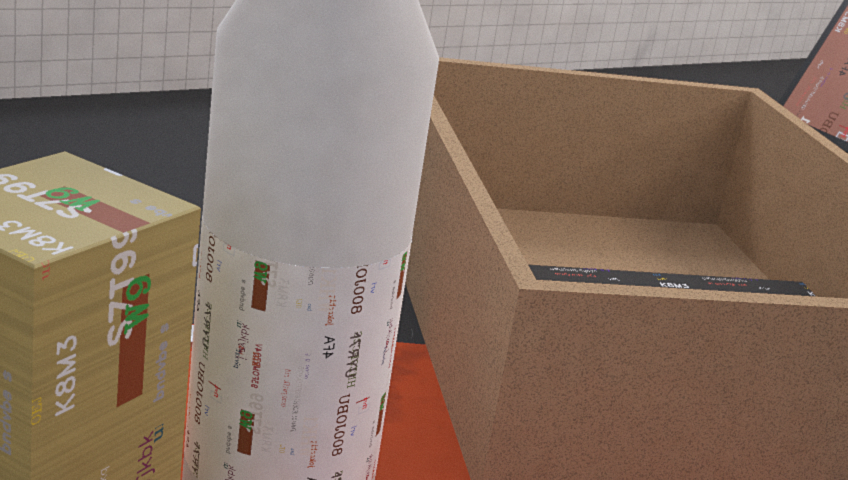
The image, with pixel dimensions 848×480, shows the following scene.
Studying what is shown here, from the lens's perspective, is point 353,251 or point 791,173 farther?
point 791,173

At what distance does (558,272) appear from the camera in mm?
760

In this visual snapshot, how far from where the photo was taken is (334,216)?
18.05 inches

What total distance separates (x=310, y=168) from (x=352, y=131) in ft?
0.069

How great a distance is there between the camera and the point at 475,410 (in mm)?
622

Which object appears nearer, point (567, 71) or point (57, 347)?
point (57, 347)

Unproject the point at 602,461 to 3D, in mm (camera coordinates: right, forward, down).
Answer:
(90, 608, 112)

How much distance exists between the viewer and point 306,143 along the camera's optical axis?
44.5cm

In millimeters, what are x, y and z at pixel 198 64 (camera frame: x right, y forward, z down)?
(-215, 1148, -168)

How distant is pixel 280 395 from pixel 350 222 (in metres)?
0.080

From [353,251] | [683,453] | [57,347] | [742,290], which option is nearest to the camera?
[57,347]

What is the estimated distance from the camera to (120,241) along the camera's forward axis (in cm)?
39.6

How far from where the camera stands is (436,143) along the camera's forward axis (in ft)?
2.484

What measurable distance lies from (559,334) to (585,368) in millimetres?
24

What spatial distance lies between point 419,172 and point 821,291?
0.460 meters

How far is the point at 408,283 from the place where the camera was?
81.6 cm

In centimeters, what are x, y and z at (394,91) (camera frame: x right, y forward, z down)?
(-1.1, 44.7, -5.5)

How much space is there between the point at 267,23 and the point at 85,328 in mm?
129

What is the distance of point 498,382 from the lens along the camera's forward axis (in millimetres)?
583

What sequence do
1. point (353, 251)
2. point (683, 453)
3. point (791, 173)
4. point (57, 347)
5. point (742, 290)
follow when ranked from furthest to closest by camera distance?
1. point (791, 173)
2. point (742, 290)
3. point (683, 453)
4. point (353, 251)
5. point (57, 347)

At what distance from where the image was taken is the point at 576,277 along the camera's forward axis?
2.485ft

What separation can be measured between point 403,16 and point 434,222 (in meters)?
0.306
